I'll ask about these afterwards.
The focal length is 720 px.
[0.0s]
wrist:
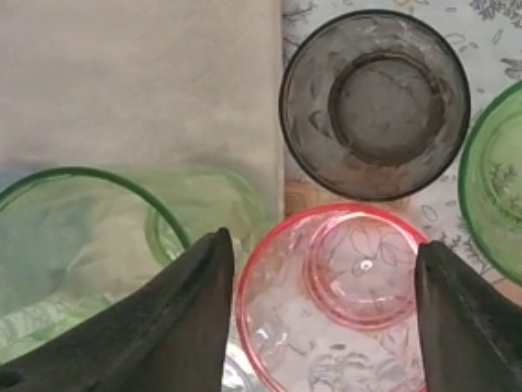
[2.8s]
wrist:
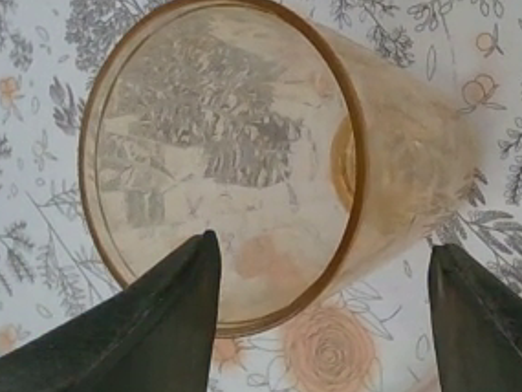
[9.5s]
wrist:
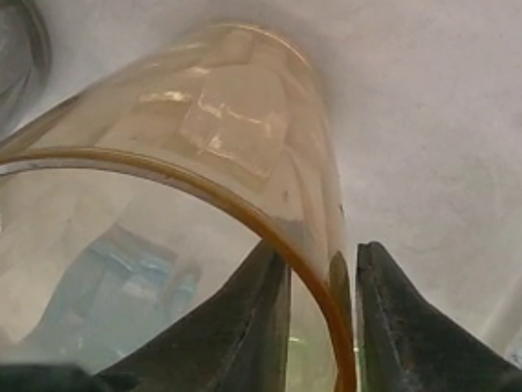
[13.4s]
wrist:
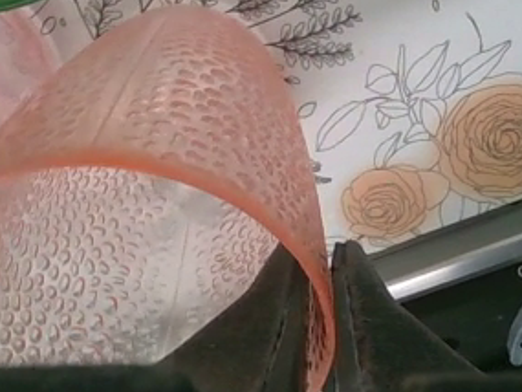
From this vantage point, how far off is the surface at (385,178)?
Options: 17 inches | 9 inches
9 inches
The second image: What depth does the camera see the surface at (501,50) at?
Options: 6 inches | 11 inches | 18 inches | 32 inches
11 inches
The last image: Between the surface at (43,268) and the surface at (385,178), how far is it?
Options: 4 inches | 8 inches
4 inches
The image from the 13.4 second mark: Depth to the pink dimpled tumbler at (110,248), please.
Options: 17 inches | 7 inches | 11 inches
7 inches
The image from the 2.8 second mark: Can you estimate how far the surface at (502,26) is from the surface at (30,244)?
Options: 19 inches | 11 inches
11 inches
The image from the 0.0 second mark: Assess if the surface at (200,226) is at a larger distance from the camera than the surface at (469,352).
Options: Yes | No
Yes
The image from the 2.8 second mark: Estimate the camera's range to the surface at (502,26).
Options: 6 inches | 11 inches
11 inches
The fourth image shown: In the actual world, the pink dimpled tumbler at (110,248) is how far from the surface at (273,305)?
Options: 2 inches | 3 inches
3 inches
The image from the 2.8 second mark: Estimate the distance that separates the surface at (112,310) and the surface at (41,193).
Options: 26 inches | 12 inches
12 inches
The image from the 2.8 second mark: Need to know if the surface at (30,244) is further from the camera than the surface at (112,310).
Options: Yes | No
Yes
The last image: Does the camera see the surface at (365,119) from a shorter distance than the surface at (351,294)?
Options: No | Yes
No
